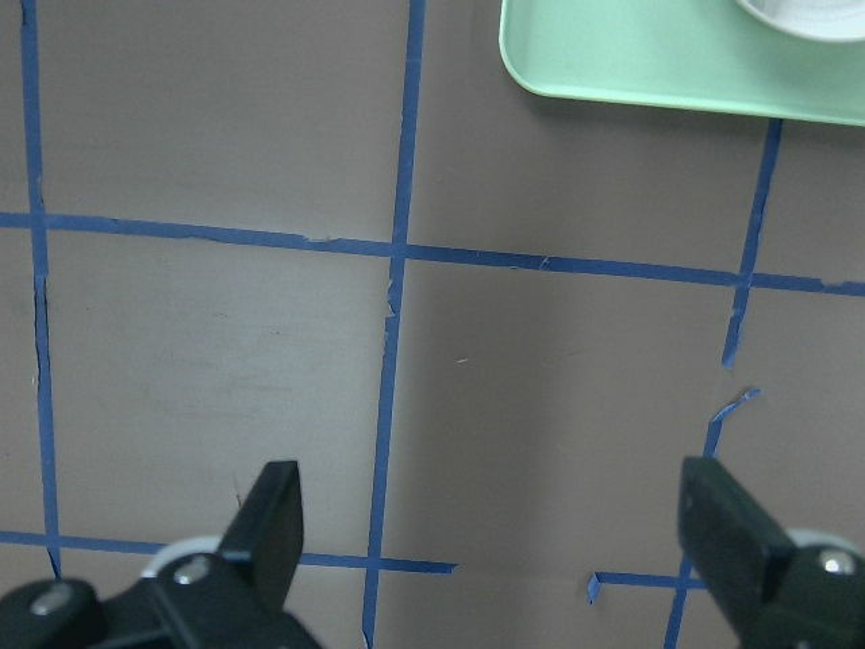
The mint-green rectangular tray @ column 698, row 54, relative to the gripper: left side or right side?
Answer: Right
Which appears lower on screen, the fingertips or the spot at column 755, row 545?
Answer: The spot at column 755, row 545
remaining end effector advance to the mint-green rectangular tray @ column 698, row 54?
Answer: 28.5 cm
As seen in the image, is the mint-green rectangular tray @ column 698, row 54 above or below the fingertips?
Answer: Above
